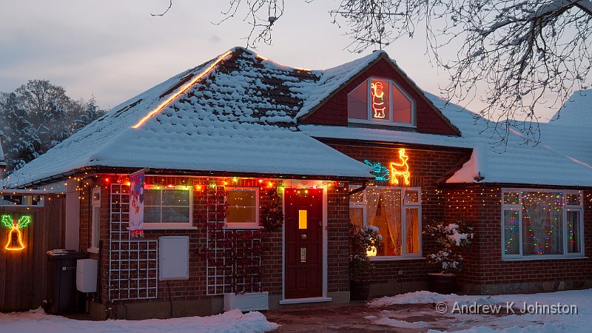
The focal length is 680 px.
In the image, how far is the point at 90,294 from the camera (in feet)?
42.6

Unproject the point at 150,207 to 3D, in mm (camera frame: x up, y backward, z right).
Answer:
(-783, -12875, -2772)

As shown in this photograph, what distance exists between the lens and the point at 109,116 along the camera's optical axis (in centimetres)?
1984

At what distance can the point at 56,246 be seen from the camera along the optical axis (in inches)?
543

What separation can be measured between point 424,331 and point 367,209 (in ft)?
16.6

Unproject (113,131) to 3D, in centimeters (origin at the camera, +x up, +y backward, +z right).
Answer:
(79, -1527, -412)

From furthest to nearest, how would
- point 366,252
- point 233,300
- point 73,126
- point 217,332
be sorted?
point 73,126, point 366,252, point 233,300, point 217,332

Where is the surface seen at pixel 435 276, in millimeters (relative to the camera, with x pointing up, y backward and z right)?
(-2616, -16078, 3320)

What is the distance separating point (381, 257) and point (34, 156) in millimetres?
35692

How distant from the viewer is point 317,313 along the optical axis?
43.8 ft

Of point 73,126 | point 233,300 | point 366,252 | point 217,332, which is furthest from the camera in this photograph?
point 73,126

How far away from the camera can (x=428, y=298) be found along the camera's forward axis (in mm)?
15016

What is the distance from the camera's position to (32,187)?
17.9m

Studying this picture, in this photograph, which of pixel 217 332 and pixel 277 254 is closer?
pixel 217 332

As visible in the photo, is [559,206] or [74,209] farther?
[559,206]

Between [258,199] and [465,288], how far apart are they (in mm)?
5981

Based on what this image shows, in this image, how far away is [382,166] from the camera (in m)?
16.2

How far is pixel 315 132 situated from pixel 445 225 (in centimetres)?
428

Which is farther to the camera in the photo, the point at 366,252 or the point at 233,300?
the point at 366,252

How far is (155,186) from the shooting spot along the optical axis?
42.3 feet

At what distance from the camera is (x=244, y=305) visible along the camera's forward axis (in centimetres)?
1328

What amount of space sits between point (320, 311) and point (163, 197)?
385 centimetres

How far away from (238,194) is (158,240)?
77.3 inches
